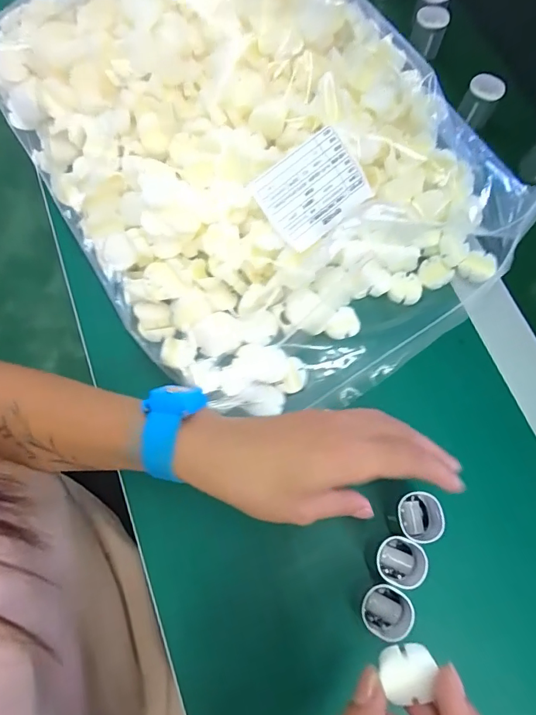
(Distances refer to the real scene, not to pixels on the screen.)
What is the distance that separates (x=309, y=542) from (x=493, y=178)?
1.031ft

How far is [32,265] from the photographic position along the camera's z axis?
1245mm

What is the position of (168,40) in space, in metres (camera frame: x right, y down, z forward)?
(-0.078, -0.250, 0.350)

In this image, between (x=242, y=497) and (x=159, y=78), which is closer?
(x=242, y=497)

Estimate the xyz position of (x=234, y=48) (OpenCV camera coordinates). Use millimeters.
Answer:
(-26, -240, 345)

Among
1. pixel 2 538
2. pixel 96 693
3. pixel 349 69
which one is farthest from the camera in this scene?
pixel 349 69

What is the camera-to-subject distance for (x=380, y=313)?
0.351 m

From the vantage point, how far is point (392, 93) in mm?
350

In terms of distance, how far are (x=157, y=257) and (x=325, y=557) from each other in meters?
0.247

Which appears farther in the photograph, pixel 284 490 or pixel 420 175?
pixel 420 175

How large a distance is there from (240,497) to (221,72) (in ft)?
1.043

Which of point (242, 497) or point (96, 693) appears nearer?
point (242, 497)

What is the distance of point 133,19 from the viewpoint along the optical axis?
0.343 m

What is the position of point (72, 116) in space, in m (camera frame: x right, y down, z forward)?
(-0.168, -0.208, 0.383)

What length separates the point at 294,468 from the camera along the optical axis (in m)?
0.239

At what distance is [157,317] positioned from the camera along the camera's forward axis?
0.340 meters

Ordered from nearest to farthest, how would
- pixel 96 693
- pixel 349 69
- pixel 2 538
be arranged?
pixel 2 538 < pixel 96 693 < pixel 349 69

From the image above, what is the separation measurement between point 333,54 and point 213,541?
0.379 meters

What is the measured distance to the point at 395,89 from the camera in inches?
13.84

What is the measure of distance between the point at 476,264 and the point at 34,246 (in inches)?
48.37

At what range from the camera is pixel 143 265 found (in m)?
0.333

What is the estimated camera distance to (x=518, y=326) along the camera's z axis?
0.348 m

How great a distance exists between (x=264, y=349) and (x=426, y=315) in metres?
0.132
